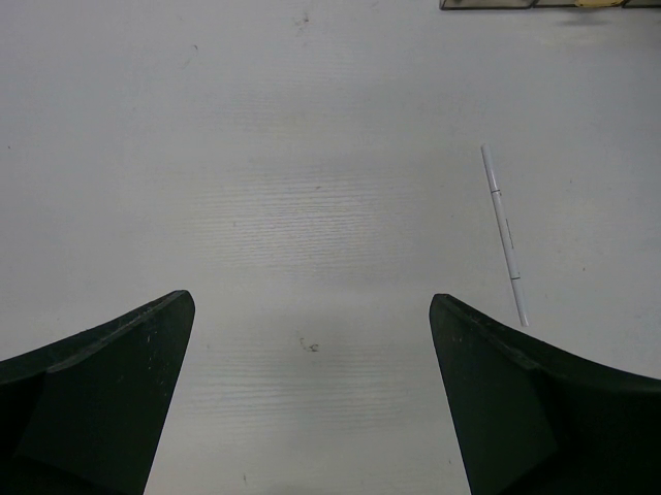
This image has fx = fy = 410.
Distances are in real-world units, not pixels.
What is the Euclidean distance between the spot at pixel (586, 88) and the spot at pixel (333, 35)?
22.0 cm
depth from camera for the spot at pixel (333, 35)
33.8 cm
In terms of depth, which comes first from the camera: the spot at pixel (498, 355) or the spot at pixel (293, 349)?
the spot at pixel (498, 355)
